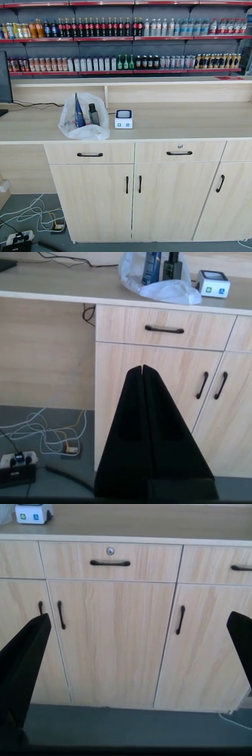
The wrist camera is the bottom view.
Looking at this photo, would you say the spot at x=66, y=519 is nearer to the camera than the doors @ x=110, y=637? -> yes
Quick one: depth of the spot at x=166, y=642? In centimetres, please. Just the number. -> 91.7
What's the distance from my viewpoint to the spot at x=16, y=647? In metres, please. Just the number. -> 0.095
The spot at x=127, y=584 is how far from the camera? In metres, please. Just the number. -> 0.747
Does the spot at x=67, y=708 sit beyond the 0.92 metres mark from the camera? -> yes
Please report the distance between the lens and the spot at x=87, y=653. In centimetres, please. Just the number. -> 96.8
